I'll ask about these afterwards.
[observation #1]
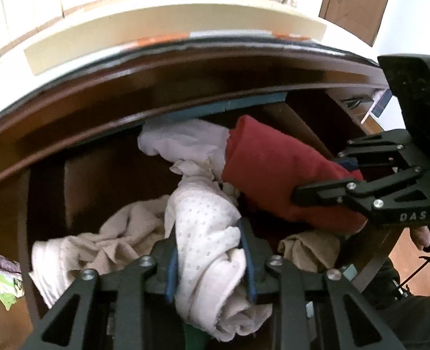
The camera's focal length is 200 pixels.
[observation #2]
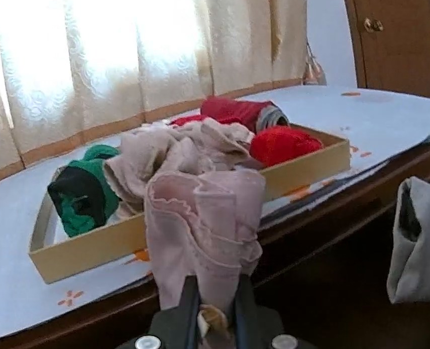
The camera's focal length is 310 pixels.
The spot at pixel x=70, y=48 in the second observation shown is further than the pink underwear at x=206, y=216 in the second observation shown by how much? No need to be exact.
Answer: About 470 mm
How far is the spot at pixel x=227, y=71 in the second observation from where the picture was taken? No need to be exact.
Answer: About 772 mm
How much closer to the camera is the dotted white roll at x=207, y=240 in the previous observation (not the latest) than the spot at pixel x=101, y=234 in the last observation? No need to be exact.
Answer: 122 mm
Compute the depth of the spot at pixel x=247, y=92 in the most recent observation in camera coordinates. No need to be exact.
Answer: About 823 mm
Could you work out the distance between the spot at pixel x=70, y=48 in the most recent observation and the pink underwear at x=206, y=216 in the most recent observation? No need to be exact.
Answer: About 635 mm
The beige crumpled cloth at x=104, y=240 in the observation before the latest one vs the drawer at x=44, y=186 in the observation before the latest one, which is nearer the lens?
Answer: The beige crumpled cloth
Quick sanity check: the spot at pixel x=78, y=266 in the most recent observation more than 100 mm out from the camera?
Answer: Yes
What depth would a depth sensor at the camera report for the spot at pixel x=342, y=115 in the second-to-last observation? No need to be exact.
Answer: About 238 mm
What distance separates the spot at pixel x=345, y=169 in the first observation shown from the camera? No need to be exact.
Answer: About 145 mm
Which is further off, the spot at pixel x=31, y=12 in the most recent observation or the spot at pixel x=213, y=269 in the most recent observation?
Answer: The spot at pixel x=31, y=12 in the most recent observation
